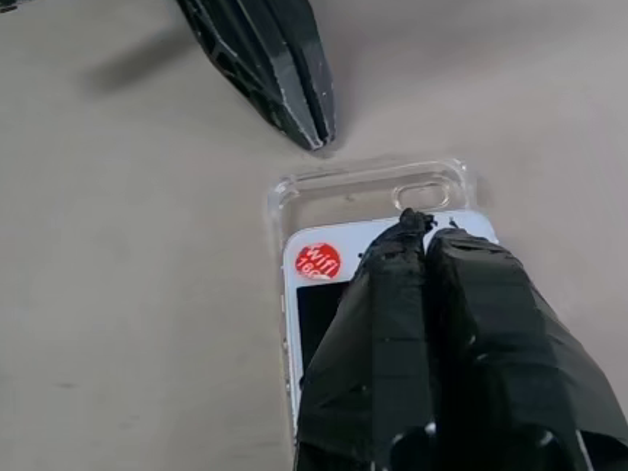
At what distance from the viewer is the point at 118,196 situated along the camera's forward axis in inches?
6.57

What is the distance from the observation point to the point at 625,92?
0.540ft

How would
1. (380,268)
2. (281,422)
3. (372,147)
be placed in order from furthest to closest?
(372,147) → (281,422) → (380,268)

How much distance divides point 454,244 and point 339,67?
111 millimetres

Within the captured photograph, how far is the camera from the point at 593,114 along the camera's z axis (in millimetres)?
164

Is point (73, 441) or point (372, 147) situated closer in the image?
point (73, 441)

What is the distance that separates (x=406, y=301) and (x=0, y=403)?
0.120 m

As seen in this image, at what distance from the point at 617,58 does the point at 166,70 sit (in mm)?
142

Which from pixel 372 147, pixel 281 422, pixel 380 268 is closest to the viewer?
pixel 380 268

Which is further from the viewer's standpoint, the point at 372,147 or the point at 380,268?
the point at 372,147

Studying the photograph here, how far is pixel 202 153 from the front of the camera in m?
0.170

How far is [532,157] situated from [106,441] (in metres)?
0.134

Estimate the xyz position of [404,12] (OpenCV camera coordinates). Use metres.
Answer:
(0.030, -0.074, 0.184)

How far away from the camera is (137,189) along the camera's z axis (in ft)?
0.549

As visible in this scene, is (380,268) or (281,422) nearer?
(380,268)

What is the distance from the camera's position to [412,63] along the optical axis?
17.7 centimetres

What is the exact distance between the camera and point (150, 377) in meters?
0.147

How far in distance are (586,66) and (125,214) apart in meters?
0.145

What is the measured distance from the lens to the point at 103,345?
151 mm

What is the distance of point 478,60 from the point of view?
175 millimetres

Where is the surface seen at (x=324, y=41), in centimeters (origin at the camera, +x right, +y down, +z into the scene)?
(0.4, -6.3, 18.3)

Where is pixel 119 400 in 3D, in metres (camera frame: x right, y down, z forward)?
(-0.047, 0.040, 0.145)

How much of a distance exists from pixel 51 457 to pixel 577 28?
7.49 inches
